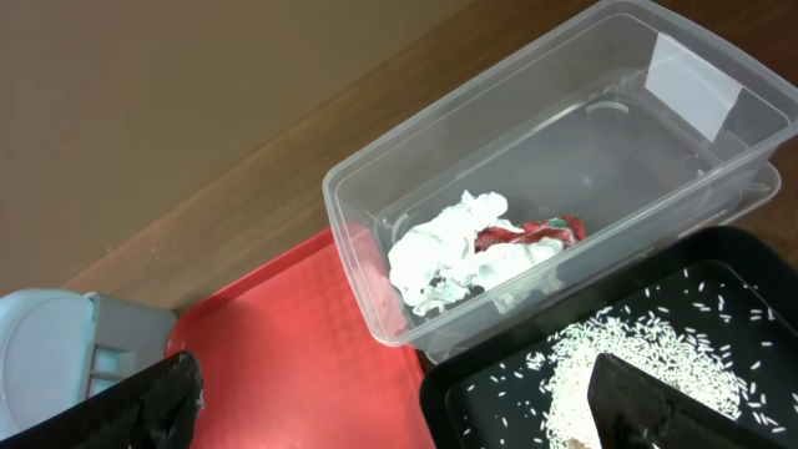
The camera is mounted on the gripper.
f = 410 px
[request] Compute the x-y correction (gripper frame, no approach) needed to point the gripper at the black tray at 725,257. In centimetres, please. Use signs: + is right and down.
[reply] (25.1, 7.9)
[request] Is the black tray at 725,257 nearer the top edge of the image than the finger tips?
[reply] yes
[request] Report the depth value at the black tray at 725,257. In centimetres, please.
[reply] 30.6
